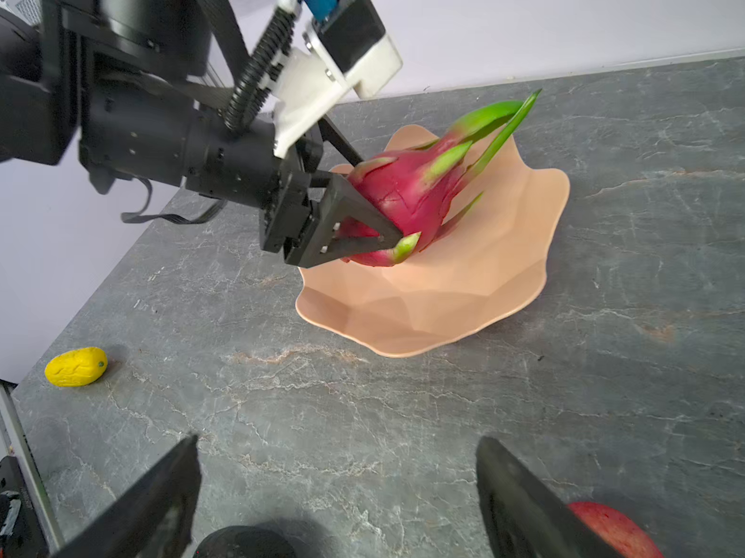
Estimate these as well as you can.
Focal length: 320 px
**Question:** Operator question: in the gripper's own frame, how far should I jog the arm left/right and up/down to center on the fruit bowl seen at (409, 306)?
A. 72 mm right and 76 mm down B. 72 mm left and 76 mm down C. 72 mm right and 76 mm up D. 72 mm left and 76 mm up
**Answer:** A. 72 mm right and 76 mm down

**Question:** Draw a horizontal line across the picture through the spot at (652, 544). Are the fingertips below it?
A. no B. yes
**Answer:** A. no

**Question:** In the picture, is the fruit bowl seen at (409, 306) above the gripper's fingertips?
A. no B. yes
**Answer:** B. yes

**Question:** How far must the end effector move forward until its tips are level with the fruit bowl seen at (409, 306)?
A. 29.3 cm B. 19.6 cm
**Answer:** B. 19.6 cm

